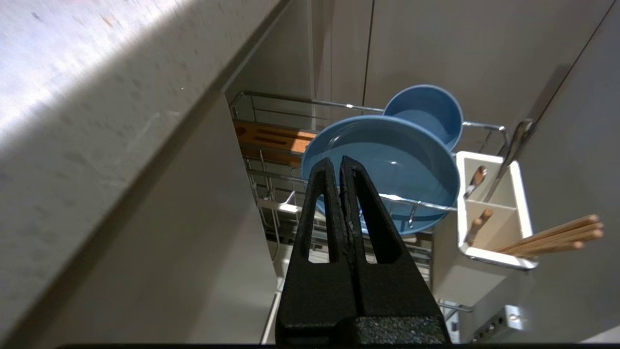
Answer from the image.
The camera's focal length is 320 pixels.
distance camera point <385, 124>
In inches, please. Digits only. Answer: 15.7
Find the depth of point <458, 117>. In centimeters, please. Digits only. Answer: 46.9
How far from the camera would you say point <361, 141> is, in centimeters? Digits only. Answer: 43.1
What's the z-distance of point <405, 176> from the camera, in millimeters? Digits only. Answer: 440
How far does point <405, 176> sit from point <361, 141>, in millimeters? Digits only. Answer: 78
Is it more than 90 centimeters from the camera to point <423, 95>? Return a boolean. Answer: false
